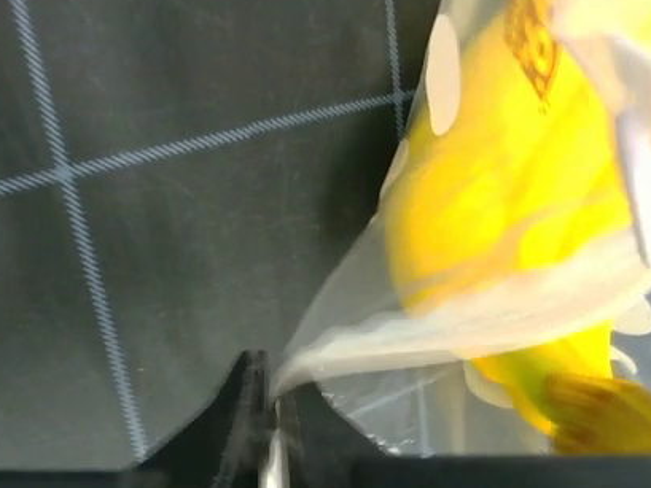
When the point at [280, 364] and the point at [573, 393] are compared by camera distance, the farther is the point at [280, 364].
The point at [88, 461] is at a depth of 18 centimeters.
Measured from the camera, the closer of the point at [237, 457] and the point at [554, 7] is the point at [237, 457].
From the lens, the point at [241, 121] is about 18 centimeters away.
